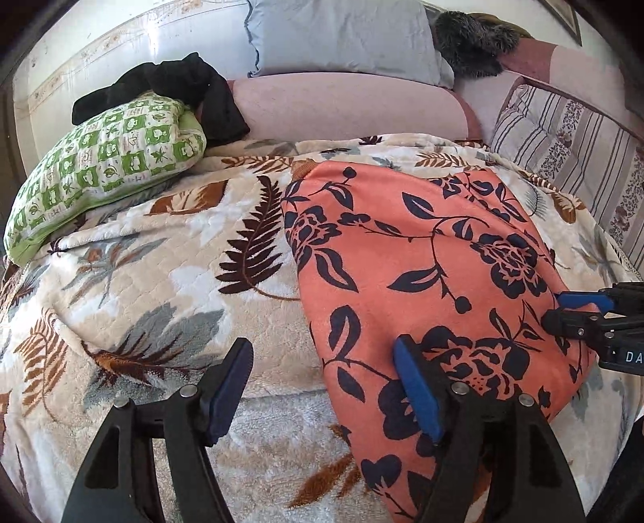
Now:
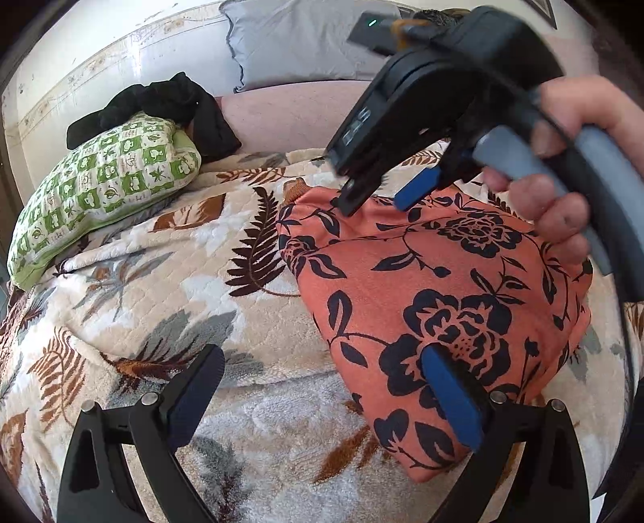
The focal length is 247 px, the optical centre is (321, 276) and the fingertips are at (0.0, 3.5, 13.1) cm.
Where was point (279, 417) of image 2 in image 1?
[258, 435]
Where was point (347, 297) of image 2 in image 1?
[356, 316]
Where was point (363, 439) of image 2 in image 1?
[346, 467]
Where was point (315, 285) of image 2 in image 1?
[319, 291]
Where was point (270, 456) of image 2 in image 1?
[244, 474]
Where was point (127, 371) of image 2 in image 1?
[105, 366]
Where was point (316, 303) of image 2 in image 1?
[316, 314]
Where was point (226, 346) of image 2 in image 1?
[209, 349]
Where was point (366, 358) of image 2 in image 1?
[365, 392]
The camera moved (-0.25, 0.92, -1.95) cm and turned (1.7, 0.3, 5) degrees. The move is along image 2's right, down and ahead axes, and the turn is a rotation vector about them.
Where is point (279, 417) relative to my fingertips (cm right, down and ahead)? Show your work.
Same point in image 1: (258, 435)
Lens distortion: too large to triangulate
Estimated depth: about 13.2 cm
Right of the camera: about -2.5 cm
Down from the camera: about 8.6 cm
From the fingertips = (right, down, depth) - fingertips = (-2.5, 8.6, 13.2) - (0.0, 3.5, 13.1) = (-2.5, 5.1, 0.1) cm
Would closing now pinch that exact spot? no
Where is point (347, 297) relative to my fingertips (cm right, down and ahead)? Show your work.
Same point in image 1: (356, 316)
Lens distortion: small
Without the rotation = (356, 316) rotated by (-1.7, -0.3, -5) degrees = (359, 320)
Disparity in y = 320 - 297 = 23 px
Pixels from centre = 320 - 276 = 44 px
Depth = (focal length * move down - pixels from centre * move ahead) / disparity = (247 * 0.92 - 44 * (-1.95)) / 23 = (227.24 - (-85.8)) / 23 = 313.04 / 23 = 13.6 cm
Right of the camera = (x - centre x) * depth / focal length = (347 - 321) * 13.6 / 247 = 1.4 cm
Down from the camera = (y - centre y) * depth / focal length = (297 - 276) * 13.6 / 247 = 1.2 cm
From the fingertips = (right, down, depth) - fingertips = (1.4, 1.2, 13.6) - (0.0, 3.5, 13.1) = (1.4, -2.3, 0.5) cm
Would closing now pinch that exact spot? no
